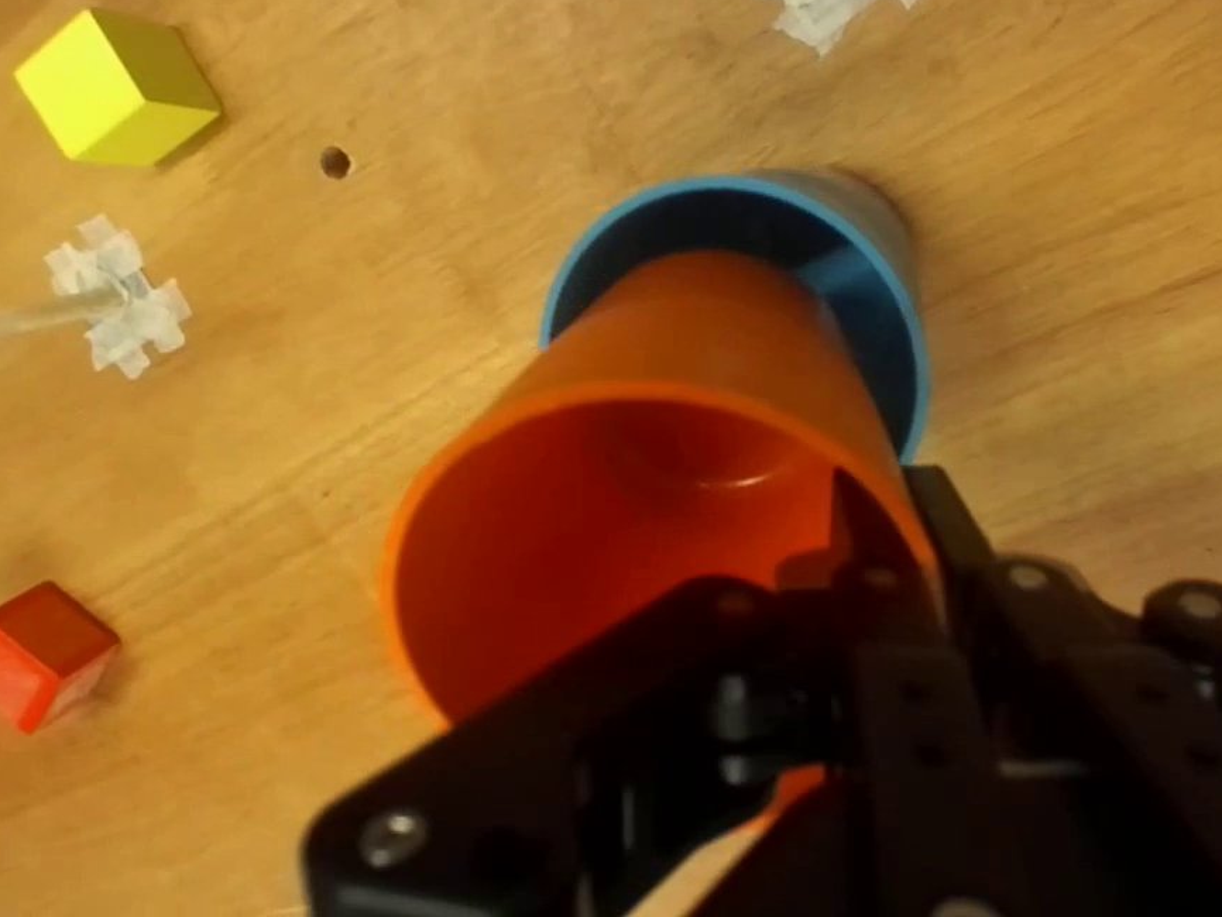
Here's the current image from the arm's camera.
- To make the centring error on the yellow block located at (122, 96) worse, should the camera be rotated left or right? Format: JSON
- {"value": "right"}
- Panning which way, left or right, would be a mistake if you want the yellow block located at (122, 96) centred in the shot? Format: JSON
- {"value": "right"}
